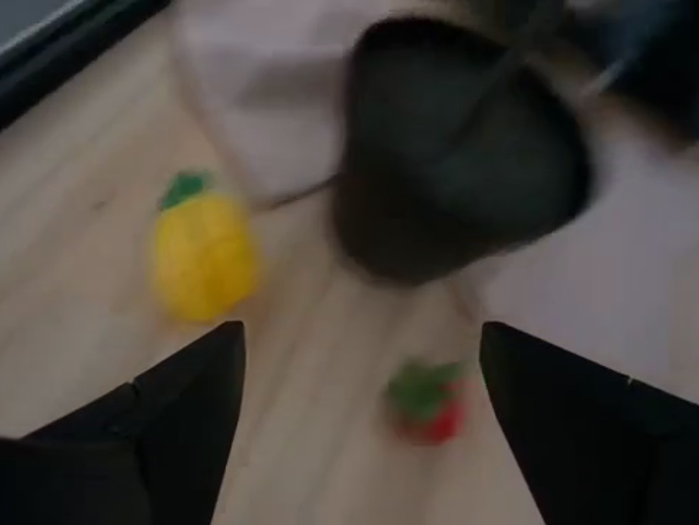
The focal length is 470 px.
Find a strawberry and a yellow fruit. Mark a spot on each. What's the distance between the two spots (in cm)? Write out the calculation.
Strawberry: at (425, 406), depth ≈ 20.7 cm
Yellow fruit: at (203, 255), depth ≈ 19.3 cm
Gap across the image ≈ 11.5 cm
Depth gap = 20.7 - 19.3 = 1.4 cm
Total distance = √(gap across the image² + depth gap²) = √(11.5² + 1.4²) = 11.6 cm
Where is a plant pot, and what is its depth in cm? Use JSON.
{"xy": [465, 161], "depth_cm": 19.4}
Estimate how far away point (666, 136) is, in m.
0.41
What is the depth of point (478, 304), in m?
0.27
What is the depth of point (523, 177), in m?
0.20
